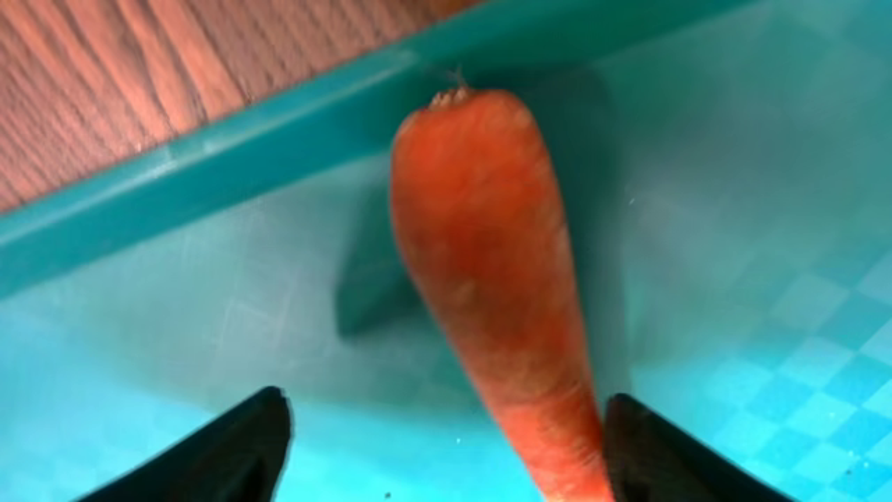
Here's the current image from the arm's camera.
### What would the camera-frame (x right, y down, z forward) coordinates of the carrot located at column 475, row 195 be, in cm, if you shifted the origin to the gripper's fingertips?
(0.5, -4.2, -2.5)

